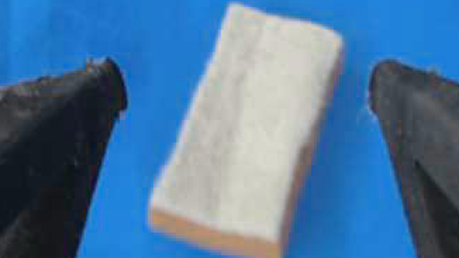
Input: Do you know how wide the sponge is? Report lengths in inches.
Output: About 2.2 inches.
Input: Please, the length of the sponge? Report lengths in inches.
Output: About 4.4 inches.
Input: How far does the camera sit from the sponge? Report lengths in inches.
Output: About 15.6 inches.
